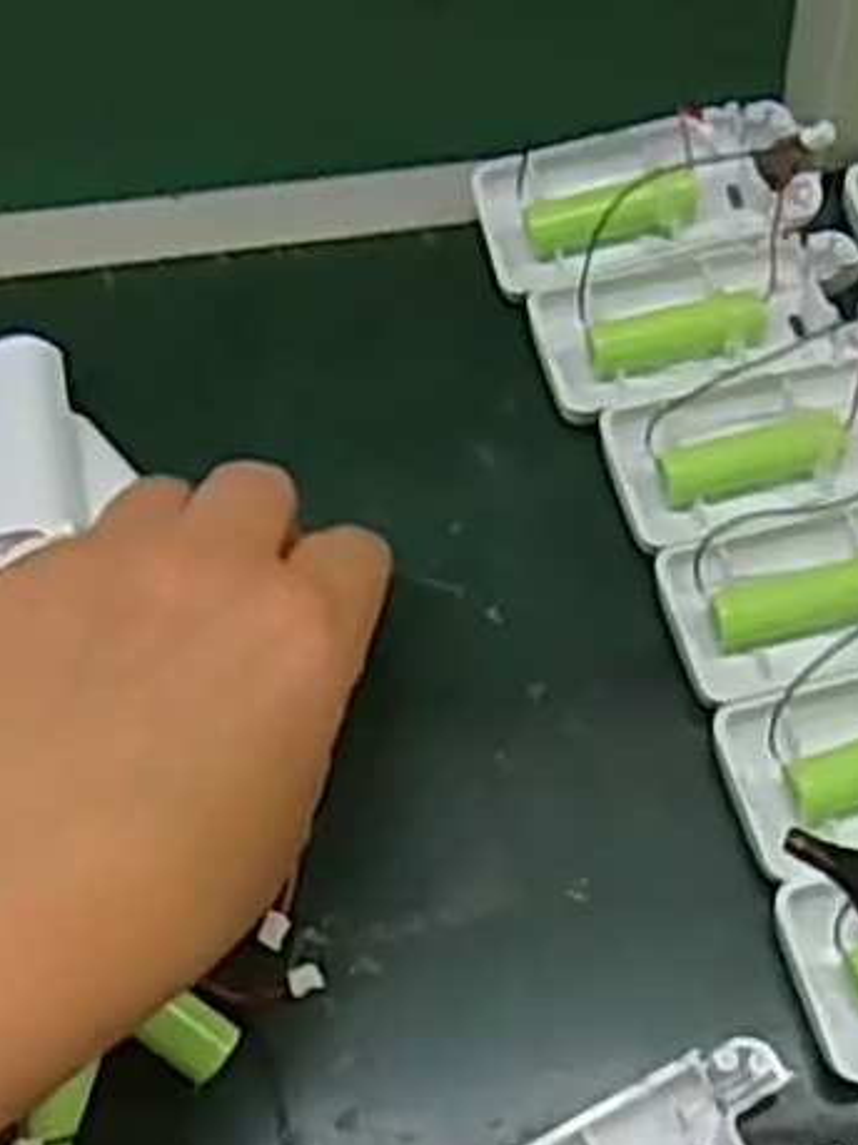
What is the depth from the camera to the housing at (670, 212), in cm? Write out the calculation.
Edges: (482, 234), (832, 139)
Physical size parallel to the image plane ≈ 10.4 cm
Size in the image = √((832 − 482)² + (234 − 139)²) = 363 px
Focal length ≈ 1600 px
Distance from the camera = focal length × physical size ÷ size in the image = 1600 × 10.4 ÷ 363 = 45.8 cm
